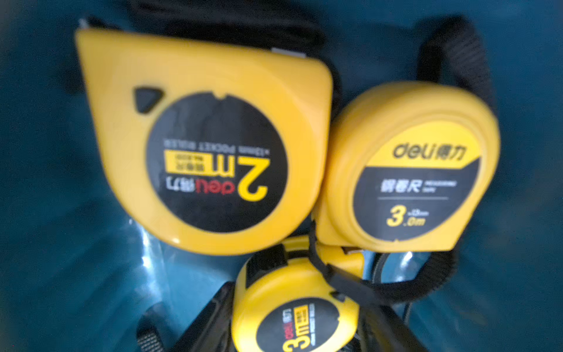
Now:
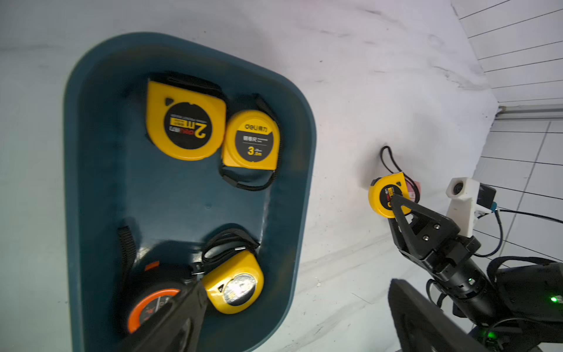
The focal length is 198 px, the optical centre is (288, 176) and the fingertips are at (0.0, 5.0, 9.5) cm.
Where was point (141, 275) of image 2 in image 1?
out of view
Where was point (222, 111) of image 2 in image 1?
[318, 104]
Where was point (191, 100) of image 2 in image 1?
[217, 82]
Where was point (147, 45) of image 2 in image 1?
out of view
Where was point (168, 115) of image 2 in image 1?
[157, 145]
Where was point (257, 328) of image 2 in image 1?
out of view
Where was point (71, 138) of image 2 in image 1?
out of view
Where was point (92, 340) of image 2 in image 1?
out of view
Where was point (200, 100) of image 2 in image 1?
[246, 79]
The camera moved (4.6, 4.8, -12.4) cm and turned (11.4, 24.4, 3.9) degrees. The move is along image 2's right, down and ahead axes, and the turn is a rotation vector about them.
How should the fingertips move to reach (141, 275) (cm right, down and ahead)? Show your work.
Match in image 1: out of view, so can't triangulate
Depth by eye ≈ 17.9 cm
Right of the camera ≈ -13.4 cm
Down from the camera ≈ 8.4 cm
Offset = (right, down, depth) - fingertips = (-13.4, 8.4, 17.9) - (0.0, 5.0, 9.5) = (-13.4, 3.4, 8.4) cm
Would the fingertips close on that exact spot? no
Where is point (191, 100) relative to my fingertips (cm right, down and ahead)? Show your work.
Match in image 1: (217, 82)
Lens distortion: small
Without the rotation = (217, 82) rotated by (-11.4, -24.4, -3.9) degrees = (101, 116)
Shift in x = 101 - 191 = -90 px
Pixels from centre = 101 - 288 = -187 px
Depth = (focal length · move right - pixels from centre · move ahead) / shift = (198 · 4.6 - (-187) · (-12.4)) / (-90) = (910.8 - 2318.8) / (-90) = -1408 / (-90) = 15.6 cm
Right of the camera ≈ -7.8 cm
Down from the camera ≈ -5.7 cm
Offset = (right, down, depth) - fingertips = (-7.8, -5.7, 15.6) - (0.0, 5.0, 9.5) = (-7.8, -10.7, 6.1) cm
Would the fingertips close on that exact spot? no
